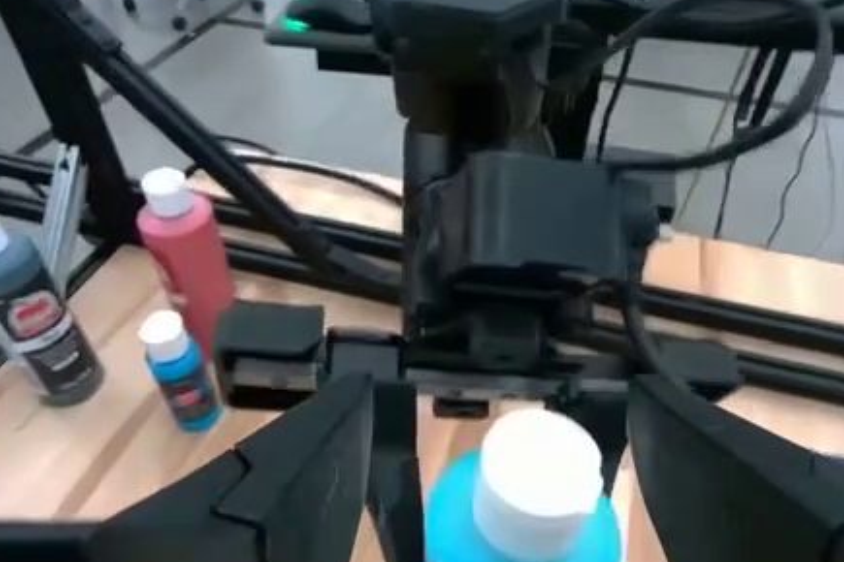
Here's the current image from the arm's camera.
With +z pointing forward from the camera, does the white cap seen at (540, 479) have the greater z coordinate compared with the paint bottle seen at (0, 276)? No
Between the white cap seen at (540, 479) and the paint bottle seen at (0, 276), which would max() with key set to pixel x return, the paint bottle seen at (0, 276) or the white cap seen at (540, 479)? The white cap
If the goal is to get the paint bottle seen at (0, 276) nearer the photo's vertical midline, should I tap its left or right side? Left
Of the statements the white cap seen at (540, 479) is nearer or the paint bottle seen at (0, 276) is nearer, regarding closeness to the lens, which one is an error? The paint bottle is nearer
